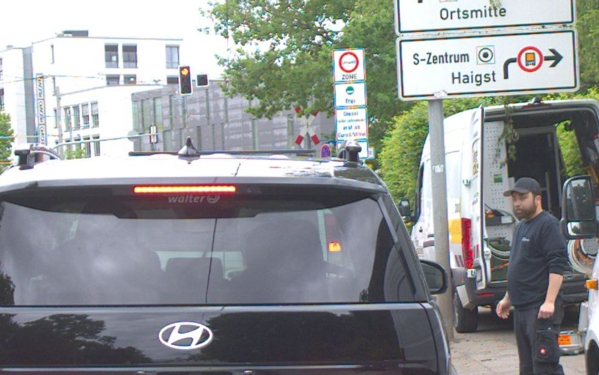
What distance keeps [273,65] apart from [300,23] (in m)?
1.87

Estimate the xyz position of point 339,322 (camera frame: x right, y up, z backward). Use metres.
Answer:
(0.13, -0.42, -6.74)

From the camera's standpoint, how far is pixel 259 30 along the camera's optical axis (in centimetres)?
6440

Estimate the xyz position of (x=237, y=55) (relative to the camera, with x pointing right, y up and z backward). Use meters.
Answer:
(-1.88, 3.99, -66.05)

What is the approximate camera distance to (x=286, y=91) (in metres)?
66.5

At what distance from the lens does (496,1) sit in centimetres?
2407

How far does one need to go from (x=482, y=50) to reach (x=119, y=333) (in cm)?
1779

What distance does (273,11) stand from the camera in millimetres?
63665

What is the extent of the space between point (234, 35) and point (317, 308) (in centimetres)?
5768

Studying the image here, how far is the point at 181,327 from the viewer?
21.9 ft

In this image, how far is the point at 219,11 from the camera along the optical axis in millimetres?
63661

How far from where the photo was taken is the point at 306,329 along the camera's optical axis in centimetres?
673

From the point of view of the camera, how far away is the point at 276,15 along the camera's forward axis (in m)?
64.0

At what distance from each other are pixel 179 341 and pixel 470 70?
58.5 ft

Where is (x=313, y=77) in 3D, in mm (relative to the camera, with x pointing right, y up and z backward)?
(414, 3165, -62858)

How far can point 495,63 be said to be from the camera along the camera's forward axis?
24.1m
